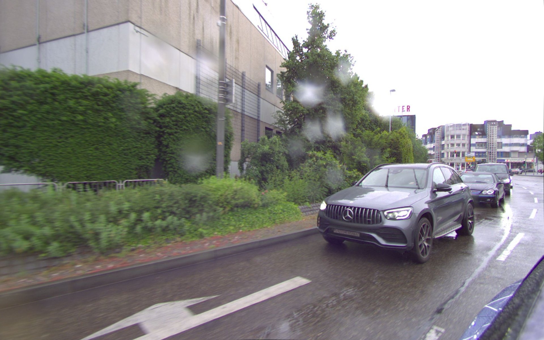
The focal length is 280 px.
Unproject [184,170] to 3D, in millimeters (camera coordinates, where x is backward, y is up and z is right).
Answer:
(-9985, -121, -2976)

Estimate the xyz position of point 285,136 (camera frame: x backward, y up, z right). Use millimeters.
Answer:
(-16437, 1675, 980)

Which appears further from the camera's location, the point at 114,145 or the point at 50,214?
the point at 114,145

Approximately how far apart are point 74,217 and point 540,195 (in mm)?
20759

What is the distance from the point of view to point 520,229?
6925 mm

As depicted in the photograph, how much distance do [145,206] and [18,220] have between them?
66.7 inches

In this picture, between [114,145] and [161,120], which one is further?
[161,120]

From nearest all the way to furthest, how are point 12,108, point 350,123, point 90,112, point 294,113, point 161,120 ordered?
1. point 12,108
2. point 90,112
3. point 161,120
4. point 294,113
5. point 350,123

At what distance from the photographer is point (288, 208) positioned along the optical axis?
7592mm

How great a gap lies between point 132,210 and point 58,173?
4284 millimetres

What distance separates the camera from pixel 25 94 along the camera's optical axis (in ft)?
23.6

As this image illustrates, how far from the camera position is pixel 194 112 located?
10.1 m

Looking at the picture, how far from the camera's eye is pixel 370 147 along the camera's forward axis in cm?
1340

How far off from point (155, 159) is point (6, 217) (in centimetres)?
739

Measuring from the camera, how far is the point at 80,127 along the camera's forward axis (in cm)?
789

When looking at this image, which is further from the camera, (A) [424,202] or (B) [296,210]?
(B) [296,210]

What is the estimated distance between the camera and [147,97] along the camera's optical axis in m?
10.7

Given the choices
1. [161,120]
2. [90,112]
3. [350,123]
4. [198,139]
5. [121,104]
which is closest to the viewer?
[90,112]

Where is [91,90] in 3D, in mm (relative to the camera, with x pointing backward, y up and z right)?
(-7984, 2084, -5033)

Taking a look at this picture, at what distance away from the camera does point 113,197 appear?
4957mm

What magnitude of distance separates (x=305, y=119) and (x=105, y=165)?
41.8ft

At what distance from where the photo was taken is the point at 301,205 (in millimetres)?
8395

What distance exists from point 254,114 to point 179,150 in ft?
34.4
